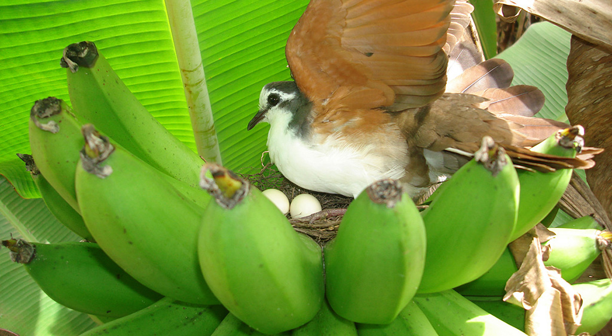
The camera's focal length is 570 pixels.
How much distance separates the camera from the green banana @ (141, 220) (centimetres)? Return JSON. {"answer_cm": 37.4}
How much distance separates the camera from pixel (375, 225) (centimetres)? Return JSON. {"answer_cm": 35.4}
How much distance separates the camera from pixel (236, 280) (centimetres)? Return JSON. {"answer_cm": 35.4}
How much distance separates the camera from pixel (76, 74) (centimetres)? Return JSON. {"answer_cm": 47.8}
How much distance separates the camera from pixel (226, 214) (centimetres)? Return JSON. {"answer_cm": 34.2}
